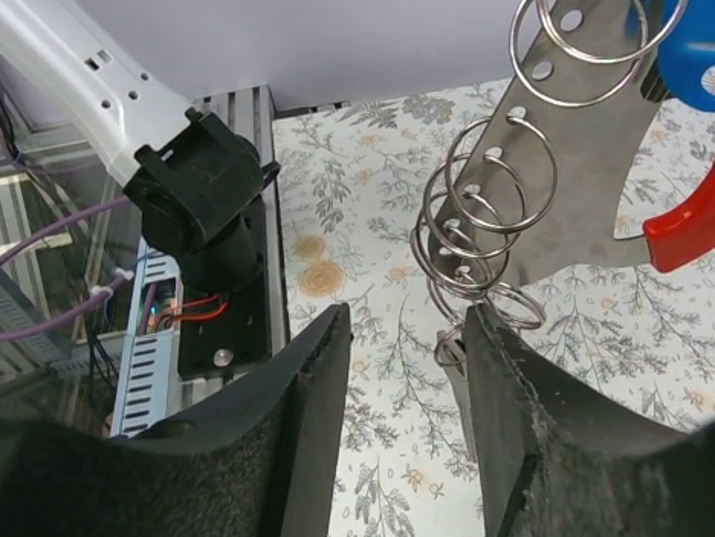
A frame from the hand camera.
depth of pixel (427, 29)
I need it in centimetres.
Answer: 70.6 cm
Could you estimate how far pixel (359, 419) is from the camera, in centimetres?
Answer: 42.7 cm
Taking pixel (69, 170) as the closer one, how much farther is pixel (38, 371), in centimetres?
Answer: 16.1 cm
